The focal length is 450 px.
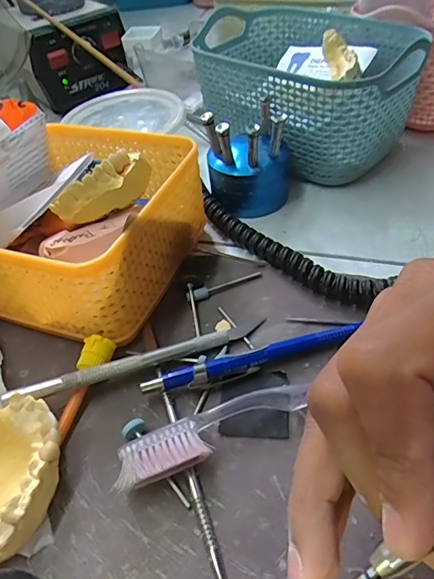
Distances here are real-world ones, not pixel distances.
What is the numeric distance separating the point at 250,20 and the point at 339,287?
28.5 centimetres

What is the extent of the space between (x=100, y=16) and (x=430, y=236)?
1.291 feet

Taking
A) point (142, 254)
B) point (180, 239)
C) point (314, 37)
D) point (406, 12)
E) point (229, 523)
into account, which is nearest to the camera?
point (229, 523)

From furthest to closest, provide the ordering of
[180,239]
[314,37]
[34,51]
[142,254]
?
[34,51]
[314,37]
[180,239]
[142,254]

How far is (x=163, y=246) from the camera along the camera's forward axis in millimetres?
262

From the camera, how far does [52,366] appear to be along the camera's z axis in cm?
24.7

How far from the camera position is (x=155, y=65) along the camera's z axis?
1.470 ft

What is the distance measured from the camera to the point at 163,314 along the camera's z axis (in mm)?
268

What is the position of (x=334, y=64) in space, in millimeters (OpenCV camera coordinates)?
(94, -179, 360)

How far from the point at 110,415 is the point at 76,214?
0.12 m

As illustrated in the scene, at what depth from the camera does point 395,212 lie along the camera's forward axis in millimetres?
320

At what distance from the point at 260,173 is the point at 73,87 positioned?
0.923 ft

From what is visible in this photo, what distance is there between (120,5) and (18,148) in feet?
2.36

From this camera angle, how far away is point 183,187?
27.2 centimetres

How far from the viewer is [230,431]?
21.1 cm

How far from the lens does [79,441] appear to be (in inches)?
8.50

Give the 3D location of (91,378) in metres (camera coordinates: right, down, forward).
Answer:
(-0.062, 0.044, 0.225)

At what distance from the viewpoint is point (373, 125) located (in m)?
0.31

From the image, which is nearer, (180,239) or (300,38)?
(180,239)

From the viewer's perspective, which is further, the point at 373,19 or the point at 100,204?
the point at 373,19

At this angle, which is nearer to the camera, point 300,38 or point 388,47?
point 388,47

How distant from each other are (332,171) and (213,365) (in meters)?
0.19

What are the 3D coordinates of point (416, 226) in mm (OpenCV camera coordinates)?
(137, -44, 310)
